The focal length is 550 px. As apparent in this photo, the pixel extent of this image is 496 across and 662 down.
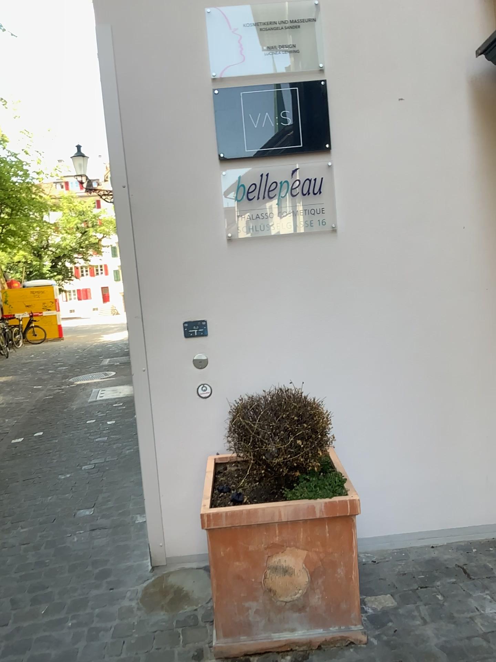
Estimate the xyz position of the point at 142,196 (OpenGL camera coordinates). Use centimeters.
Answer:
(-48, 60, -249)

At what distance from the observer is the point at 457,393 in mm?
2578

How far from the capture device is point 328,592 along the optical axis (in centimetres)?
198

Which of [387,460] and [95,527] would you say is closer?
[387,460]

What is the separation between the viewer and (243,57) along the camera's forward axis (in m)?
2.44

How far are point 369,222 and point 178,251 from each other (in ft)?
2.89

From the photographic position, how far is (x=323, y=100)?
2.46 meters

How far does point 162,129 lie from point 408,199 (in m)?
1.15

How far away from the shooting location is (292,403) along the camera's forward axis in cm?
207

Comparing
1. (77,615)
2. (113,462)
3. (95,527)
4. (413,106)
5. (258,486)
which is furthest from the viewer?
(113,462)

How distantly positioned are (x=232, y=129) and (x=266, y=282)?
69 cm

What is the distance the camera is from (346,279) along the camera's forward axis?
253cm

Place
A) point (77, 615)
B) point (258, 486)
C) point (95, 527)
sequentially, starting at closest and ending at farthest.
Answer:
point (258, 486) → point (77, 615) → point (95, 527)

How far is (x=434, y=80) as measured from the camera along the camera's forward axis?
2471 millimetres

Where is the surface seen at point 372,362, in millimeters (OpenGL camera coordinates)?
(571, -153, -2561)

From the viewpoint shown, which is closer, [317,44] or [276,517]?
[276,517]

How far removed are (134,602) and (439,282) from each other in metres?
1.95

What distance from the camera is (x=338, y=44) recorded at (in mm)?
2453

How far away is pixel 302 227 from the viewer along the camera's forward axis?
2508 mm

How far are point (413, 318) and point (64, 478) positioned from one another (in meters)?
2.73

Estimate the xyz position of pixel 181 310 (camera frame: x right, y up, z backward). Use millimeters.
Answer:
(-312, 86, -2527)

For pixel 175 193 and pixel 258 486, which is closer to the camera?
pixel 258 486

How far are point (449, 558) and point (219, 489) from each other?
1111mm
